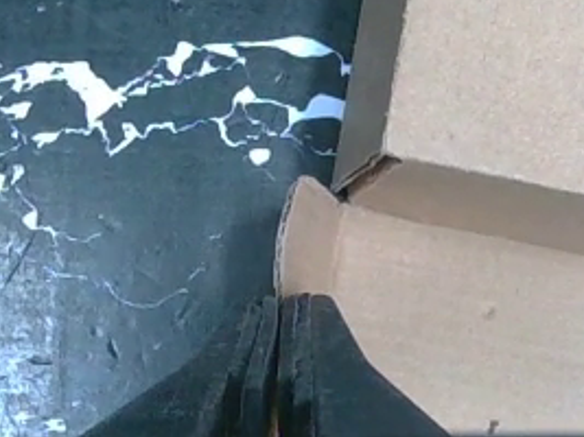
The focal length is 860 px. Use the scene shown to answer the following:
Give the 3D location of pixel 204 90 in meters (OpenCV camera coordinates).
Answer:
(-0.019, -0.029, 0.194)

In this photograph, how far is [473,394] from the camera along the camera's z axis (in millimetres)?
185

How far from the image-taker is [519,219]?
16.1 cm

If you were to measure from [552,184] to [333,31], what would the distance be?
0.081m

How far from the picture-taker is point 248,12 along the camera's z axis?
7.72 inches

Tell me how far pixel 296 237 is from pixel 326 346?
0.065 metres

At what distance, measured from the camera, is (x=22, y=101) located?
0.191m

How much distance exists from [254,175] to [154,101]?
28 millimetres

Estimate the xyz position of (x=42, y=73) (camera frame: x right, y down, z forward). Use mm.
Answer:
(-55, -32, 192)

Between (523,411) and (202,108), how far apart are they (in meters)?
0.097

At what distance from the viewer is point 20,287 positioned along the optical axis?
0.187 m

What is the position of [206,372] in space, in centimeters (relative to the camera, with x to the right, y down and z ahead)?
(-1.0, 1.8, 10.3)

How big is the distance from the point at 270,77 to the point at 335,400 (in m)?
0.115

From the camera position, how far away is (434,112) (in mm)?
133

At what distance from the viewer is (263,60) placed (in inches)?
7.69

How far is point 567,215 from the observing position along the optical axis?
0.149 metres

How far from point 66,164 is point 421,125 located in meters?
0.090

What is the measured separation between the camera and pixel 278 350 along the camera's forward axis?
11.2cm
